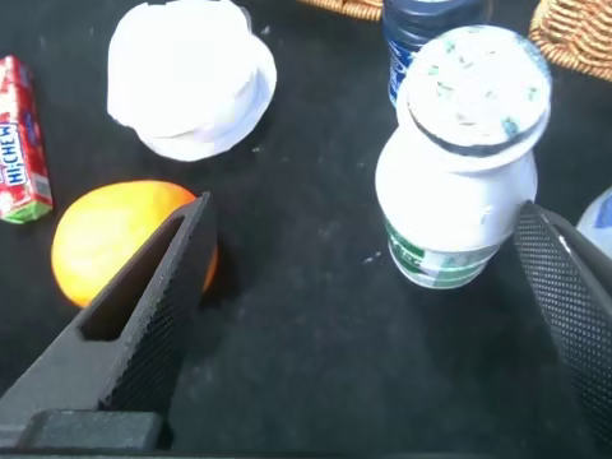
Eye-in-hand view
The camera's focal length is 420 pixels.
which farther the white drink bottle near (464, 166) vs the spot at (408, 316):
spot at (408, 316)
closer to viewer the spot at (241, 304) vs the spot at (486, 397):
spot at (486, 397)
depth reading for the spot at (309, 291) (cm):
22.7
